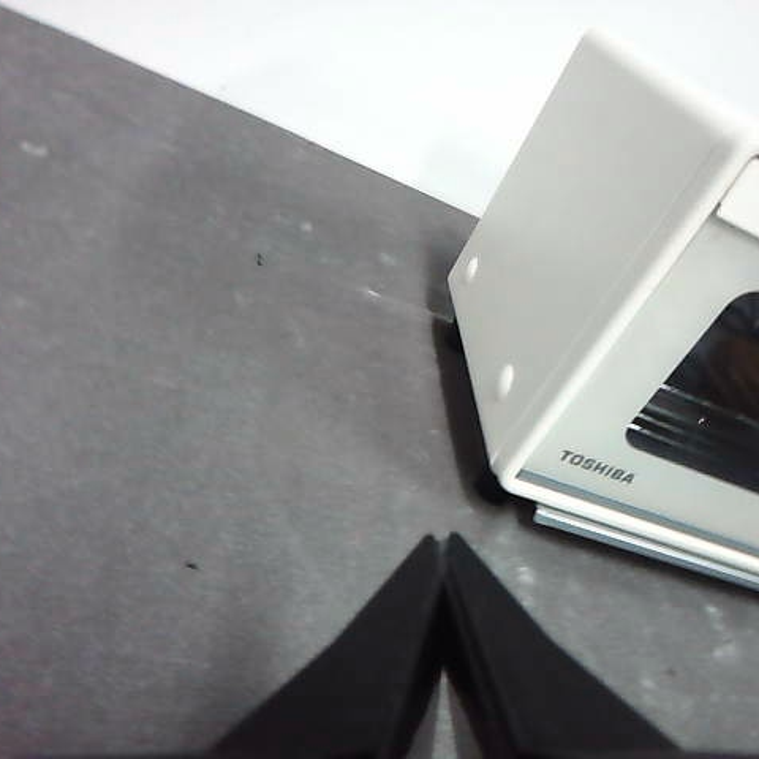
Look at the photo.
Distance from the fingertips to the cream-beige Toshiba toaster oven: 201 mm.
